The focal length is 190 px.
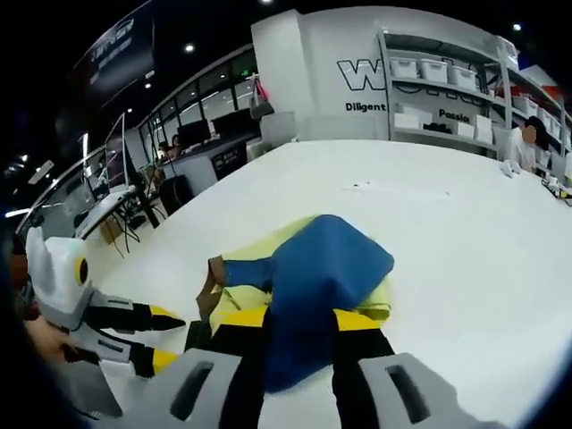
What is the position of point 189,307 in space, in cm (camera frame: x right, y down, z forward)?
(-15.6, 12.2, 22.5)

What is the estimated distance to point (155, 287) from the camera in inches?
10.44

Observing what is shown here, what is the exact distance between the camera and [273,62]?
6.030 feet

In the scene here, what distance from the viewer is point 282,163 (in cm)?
77.2

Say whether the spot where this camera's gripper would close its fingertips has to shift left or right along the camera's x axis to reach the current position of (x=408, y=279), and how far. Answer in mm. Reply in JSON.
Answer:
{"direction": "right", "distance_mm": 132}

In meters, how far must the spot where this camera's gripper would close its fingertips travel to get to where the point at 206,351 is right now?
0.086

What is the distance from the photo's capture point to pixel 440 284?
0.180 meters

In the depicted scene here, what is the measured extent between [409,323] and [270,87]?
2776 millimetres

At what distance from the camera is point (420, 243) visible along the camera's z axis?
0.815 feet

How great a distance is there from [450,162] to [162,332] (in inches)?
37.58

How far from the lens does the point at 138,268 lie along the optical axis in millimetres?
323

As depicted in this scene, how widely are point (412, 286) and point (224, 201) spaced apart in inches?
20.27

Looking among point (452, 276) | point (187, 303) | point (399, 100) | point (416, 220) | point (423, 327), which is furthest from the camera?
point (399, 100)

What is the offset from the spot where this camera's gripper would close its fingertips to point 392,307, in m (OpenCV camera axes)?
(0.097, 0.039, 0.051)

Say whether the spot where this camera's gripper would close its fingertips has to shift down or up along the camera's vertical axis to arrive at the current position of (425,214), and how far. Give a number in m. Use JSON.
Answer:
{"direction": "up", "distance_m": 0.072}

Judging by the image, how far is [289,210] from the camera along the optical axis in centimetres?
40.9

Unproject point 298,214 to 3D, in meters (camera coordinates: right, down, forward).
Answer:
(0.003, -0.018, 0.386)

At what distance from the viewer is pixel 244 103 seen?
10.048 ft

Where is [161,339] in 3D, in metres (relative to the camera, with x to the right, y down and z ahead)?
(-0.189, 0.162, 0.175)

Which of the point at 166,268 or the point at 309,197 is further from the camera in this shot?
the point at 309,197

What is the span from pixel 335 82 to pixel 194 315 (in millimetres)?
2604

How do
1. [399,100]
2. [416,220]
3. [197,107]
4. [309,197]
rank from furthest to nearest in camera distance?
[197,107] → [399,100] → [309,197] → [416,220]

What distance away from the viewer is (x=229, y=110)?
3.216 m

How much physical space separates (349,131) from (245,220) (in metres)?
0.871

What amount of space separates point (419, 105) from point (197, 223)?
2.352 meters

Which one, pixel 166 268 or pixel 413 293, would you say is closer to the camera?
pixel 413 293

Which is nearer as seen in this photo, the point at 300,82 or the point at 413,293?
the point at 413,293
